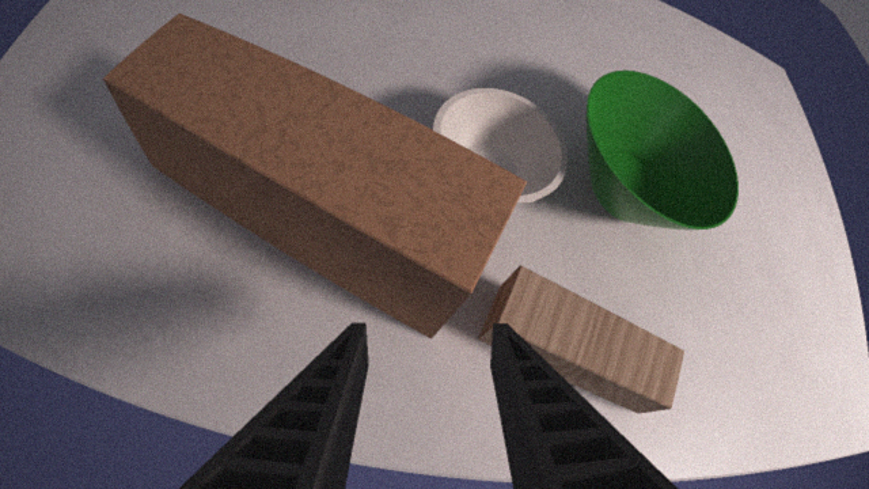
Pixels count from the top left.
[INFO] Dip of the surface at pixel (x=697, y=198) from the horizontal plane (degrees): 60
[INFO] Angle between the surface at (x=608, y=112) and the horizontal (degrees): 61
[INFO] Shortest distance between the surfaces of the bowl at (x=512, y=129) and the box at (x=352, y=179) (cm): 1.4
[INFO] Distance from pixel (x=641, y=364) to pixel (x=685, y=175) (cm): 15.4
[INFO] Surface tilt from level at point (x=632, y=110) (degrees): 61
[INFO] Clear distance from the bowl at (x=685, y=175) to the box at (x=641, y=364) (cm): 5.9
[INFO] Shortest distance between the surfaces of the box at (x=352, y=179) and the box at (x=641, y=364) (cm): 2.1
